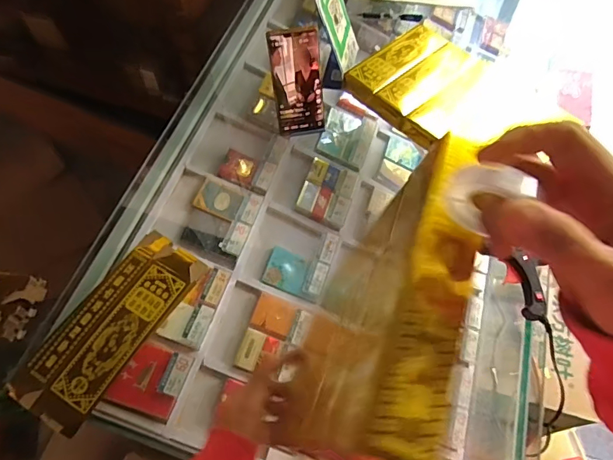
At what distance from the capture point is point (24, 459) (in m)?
0.79

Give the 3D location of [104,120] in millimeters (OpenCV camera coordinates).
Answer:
(-728, -395, 1584)

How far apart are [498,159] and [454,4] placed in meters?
0.78

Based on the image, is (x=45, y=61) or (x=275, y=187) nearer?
(x=275, y=187)

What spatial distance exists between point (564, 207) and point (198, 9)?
1.10 m

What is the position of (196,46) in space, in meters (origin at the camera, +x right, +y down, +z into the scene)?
(-0.306, -0.510, 1.218)

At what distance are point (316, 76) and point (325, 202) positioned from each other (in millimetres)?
205

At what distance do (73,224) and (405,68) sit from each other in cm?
148.9

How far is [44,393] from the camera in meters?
0.52

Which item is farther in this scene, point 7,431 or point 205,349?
point 7,431

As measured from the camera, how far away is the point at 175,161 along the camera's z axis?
2.367 feet

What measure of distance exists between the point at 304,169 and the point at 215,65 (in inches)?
10.61

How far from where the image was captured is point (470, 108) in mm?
1934

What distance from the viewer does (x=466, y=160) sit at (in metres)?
0.23

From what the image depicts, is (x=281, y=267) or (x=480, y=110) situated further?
(x=480, y=110)

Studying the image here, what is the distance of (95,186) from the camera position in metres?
1.69

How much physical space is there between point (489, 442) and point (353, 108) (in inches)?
24.40

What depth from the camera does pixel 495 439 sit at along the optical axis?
26.57 inches

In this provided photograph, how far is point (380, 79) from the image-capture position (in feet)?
2.29

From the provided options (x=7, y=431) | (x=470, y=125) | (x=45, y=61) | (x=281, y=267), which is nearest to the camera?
(x=281, y=267)

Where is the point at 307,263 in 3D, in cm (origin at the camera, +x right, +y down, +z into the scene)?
(0.1, 5.4, 70.3)

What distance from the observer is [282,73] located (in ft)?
2.12

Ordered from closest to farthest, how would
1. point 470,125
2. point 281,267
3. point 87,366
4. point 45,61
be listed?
1. point 87,366
2. point 281,267
3. point 45,61
4. point 470,125
